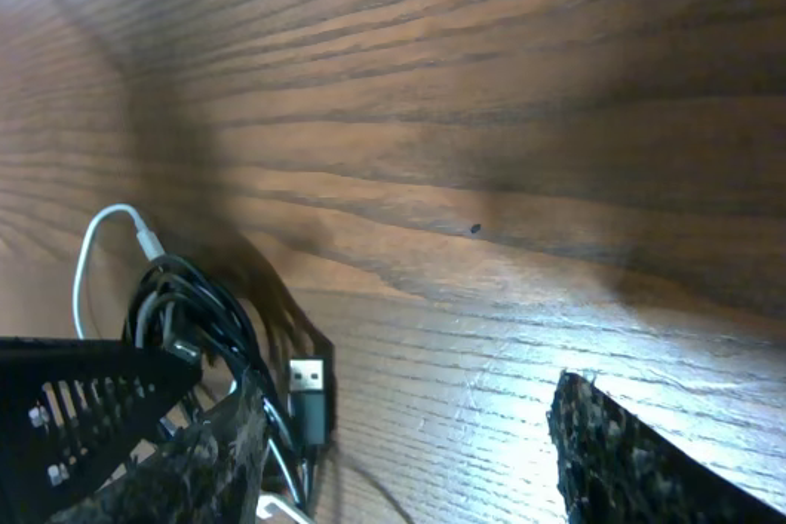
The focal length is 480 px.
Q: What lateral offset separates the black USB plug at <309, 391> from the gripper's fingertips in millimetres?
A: 32 mm to the left
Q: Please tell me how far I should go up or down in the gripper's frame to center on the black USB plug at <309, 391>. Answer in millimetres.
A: 47 mm down
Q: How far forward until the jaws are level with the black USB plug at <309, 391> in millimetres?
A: Approx. 67 mm
